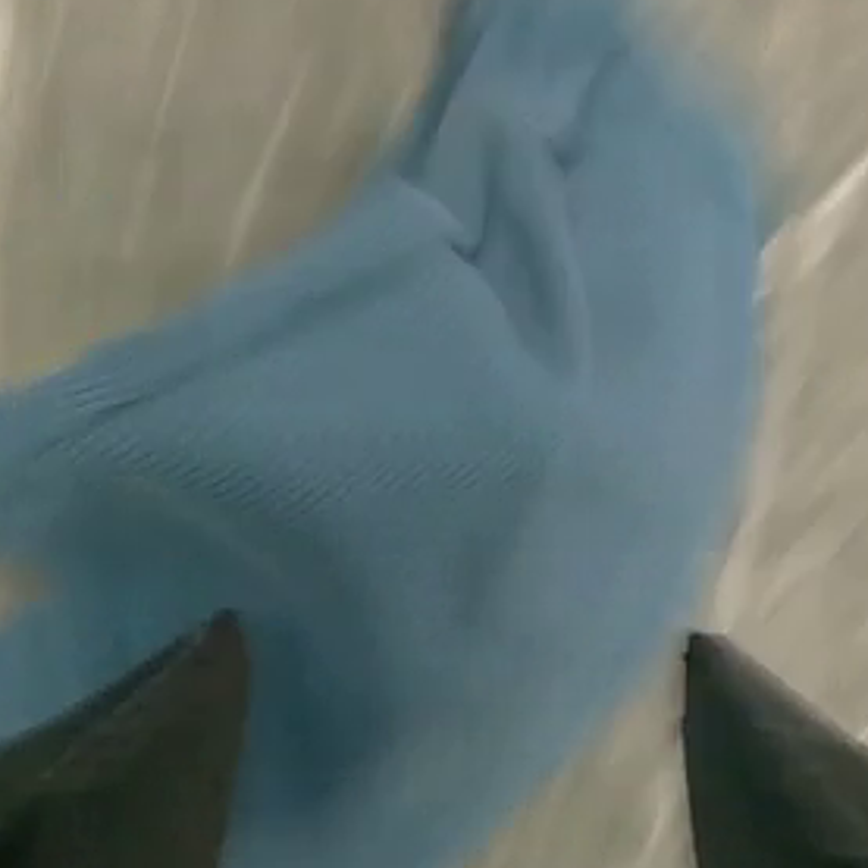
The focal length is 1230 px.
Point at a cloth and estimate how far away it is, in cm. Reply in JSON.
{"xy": [440, 446], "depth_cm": 35.5}
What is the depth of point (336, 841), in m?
0.339
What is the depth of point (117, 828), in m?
0.100
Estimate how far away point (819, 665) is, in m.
0.432
